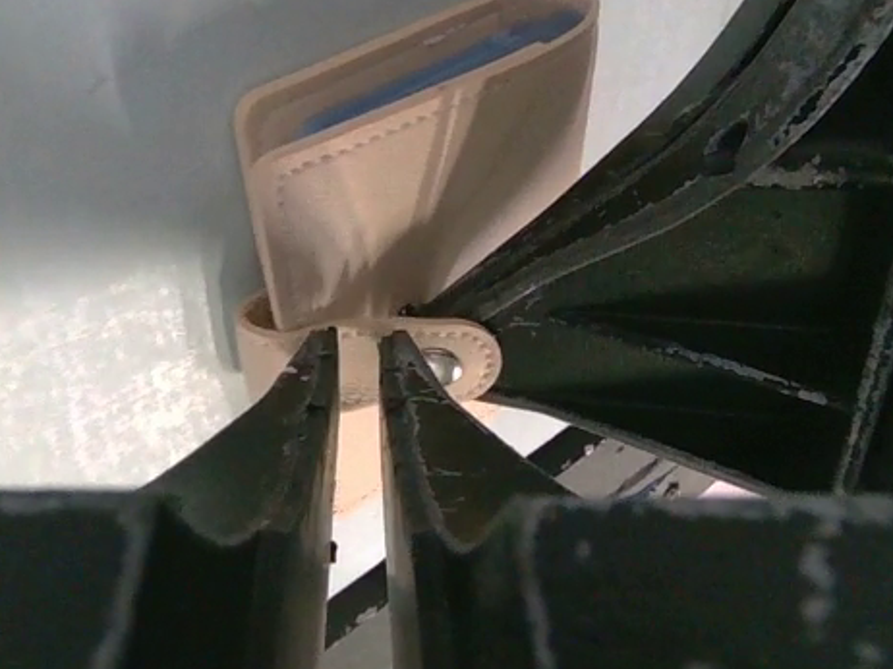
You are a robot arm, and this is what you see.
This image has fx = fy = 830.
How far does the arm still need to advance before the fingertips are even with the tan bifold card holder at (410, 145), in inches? Roughly 0.8in.
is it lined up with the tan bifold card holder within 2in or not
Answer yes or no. Yes.
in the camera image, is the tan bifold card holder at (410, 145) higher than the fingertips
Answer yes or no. Yes.
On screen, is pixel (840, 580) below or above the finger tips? Below.
